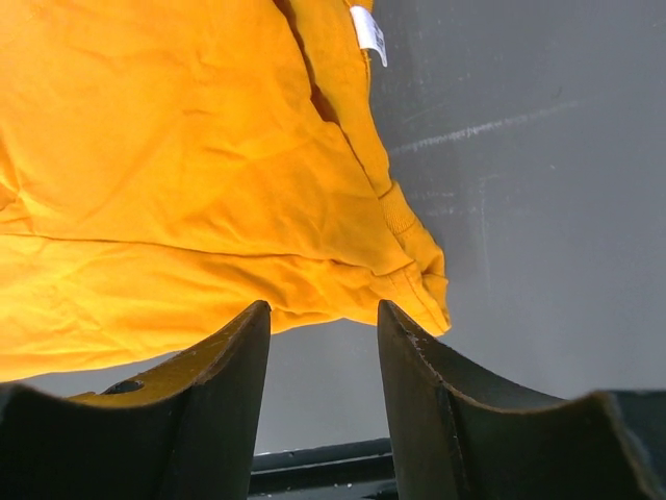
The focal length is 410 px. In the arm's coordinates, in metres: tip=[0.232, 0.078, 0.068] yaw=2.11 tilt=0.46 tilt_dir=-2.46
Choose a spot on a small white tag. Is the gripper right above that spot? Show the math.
Small white tag: at (370, 36)
Where the gripper would land: (330, 262)
Error right in the image ≈ 0.014 m
Error up in the image ≈ 0.090 m
Image right, in the arm's axes = (cos(yaw), sin(yaw)) = (cos(2.11), sin(2.11)) = (-0.513, 0.858)
Image up, in the arm's axes = (-sin(yaw), cos(yaw)) = (-0.858, -0.513)
Move = error right * image right + error up * image up = 0.014 * (-0.513, 0.858) + 0.090 * (-0.858, -0.513) = (-0.084, -0.034) m
Goal = tip + move = (0.232, 0.078) + (-0.084, -0.034) = (0.148, 0.044) m
Distance to move = sqrt((-0.084)^2 + (-0.034)^2) = 0.091 m
Lined up (within 0.02 m)? 0.091 >= 0.02, so no
